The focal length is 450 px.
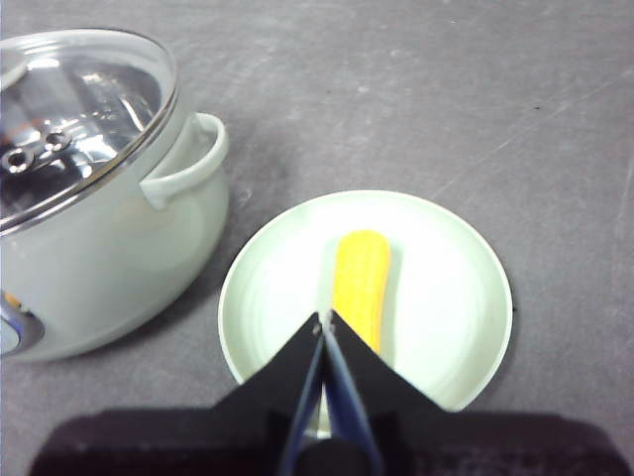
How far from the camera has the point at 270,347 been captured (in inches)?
12.39

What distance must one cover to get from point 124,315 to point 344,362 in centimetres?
24.4

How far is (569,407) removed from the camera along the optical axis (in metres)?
0.271

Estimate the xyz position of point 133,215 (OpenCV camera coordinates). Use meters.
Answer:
(-0.114, -0.013, 0.266)

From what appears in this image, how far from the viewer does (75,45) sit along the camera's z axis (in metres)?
0.369

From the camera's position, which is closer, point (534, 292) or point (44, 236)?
point (44, 236)

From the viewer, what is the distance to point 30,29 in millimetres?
756

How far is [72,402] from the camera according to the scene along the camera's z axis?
0.311 meters

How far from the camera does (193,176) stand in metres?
0.266

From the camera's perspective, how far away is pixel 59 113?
0.385 metres

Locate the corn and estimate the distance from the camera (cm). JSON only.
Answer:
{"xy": [362, 282], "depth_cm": 29.8}

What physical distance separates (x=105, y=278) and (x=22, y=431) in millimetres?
132

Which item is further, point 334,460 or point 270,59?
point 270,59

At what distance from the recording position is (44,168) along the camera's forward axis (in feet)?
1.269

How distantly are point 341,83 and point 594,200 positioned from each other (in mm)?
299

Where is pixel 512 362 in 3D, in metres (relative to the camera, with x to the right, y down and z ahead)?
(0.122, 0.082, 0.293)

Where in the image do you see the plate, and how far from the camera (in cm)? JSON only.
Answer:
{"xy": [446, 297], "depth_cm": 32.3}

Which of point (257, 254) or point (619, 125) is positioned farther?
point (619, 125)

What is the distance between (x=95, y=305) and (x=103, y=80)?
20.6 cm
